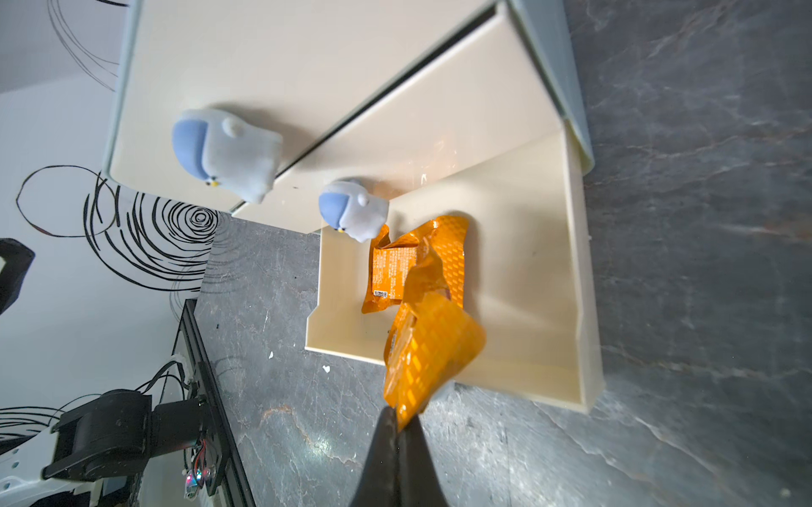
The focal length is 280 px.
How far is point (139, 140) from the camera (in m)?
0.107
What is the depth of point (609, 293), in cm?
13.0
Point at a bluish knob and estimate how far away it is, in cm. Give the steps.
Pixel: (223, 154)
Edge pixels: (210, 185), (239, 117)
Size in the image = sqrt((239 - 210)^2 + (185 - 117)^2) = 74 px
True size: about 2.2 cm
Distance = focal length * true size / size in the image = 280 * 2.2 / 74 = 8.3 cm
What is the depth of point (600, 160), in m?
0.139
